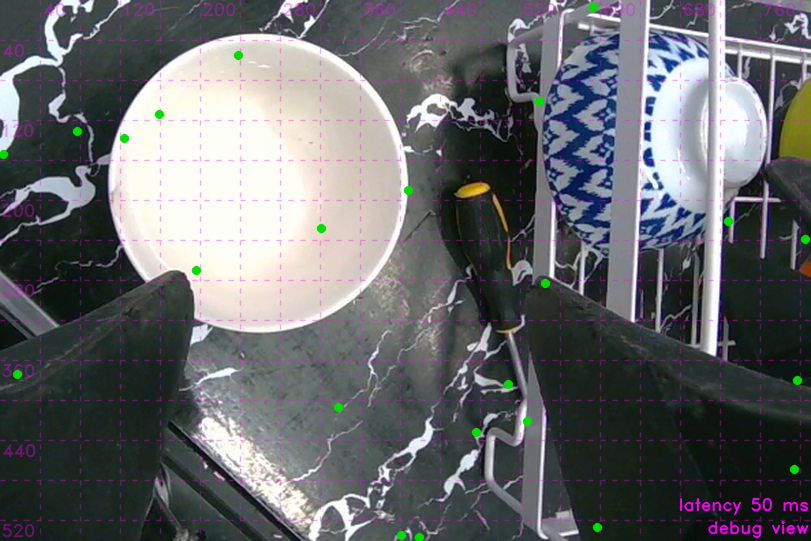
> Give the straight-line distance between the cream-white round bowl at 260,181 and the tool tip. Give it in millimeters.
146
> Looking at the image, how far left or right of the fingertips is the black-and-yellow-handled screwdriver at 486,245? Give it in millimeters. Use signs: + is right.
+66
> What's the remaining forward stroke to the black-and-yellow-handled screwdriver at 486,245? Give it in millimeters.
106
